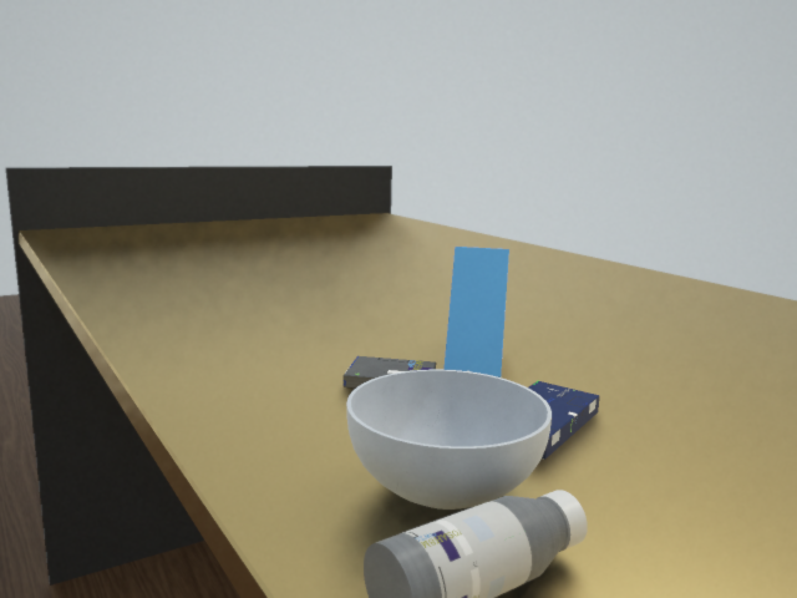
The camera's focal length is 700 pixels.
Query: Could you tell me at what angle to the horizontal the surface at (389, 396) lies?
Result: Approx. 81 degrees.
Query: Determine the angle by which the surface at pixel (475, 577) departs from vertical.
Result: Approx. 16 degrees.
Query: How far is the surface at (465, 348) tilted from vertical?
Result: Approx. 32 degrees.
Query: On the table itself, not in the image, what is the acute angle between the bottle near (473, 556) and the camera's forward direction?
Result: Approx. 55 degrees.
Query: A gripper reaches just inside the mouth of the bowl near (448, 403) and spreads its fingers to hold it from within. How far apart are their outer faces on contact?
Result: Approx. 0.124 meters.
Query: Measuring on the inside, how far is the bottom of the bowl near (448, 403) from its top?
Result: Approx. 0.057 meters.
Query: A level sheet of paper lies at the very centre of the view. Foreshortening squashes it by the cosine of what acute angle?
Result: Approx. 76 degrees.
